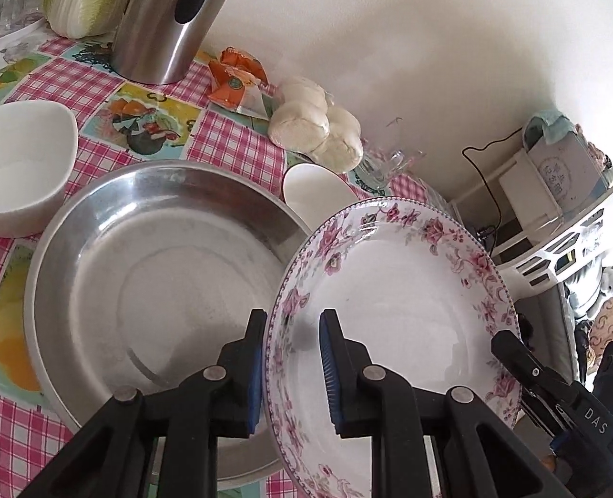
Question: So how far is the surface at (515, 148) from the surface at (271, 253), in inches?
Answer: I'd say 30.6 inches.

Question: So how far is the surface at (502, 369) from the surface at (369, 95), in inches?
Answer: I'd say 22.2 inches.

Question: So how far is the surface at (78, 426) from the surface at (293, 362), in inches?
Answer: I'd say 4.7 inches.

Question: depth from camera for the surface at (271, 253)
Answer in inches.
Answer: 9.9 inches from the camera.

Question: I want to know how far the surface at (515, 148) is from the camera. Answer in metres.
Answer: Looks like 0.630 metres.

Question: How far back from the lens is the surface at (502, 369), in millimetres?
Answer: Its depth is about 158 millimetres.

